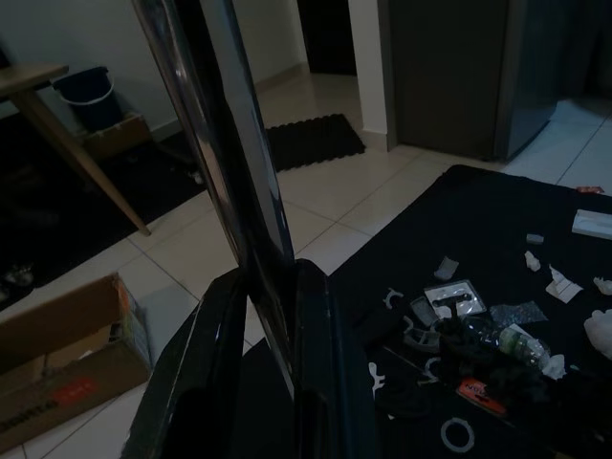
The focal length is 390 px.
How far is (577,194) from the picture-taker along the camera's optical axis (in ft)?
4.11

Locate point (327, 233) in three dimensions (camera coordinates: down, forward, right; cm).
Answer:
(3.2, 138.3, 8.2)

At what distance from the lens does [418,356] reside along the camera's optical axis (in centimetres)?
89.1

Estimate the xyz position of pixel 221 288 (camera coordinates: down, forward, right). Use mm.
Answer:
(16, 97, -21)

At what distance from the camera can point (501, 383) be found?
753 mm

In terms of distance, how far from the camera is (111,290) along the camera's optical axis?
1.14m

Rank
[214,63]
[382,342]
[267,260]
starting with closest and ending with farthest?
[214,63], [267,260], [382,342]

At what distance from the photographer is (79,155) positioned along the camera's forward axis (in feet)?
4.63

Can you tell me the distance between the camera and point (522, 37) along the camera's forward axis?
1222 millimetres

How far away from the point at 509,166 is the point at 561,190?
0.759 ft

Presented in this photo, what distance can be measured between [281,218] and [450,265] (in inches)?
43.07

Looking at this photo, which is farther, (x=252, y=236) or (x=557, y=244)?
(x=557, y=244)

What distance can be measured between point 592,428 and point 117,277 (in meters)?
1.16

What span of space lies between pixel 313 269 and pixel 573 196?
1446mm

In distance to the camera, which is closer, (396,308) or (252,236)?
(252,236)

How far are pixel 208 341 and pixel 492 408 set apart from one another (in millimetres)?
859

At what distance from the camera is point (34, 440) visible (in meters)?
0.92

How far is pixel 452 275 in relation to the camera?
1067 mm

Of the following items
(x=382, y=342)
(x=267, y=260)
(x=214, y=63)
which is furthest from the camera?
(x=382, y=342)

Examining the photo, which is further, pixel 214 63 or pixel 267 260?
pixel 267 260

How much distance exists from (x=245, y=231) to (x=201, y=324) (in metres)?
0.02

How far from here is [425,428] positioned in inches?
29.96

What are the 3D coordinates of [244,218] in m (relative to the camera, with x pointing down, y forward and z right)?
(-0.001, 0.088, -0.014)
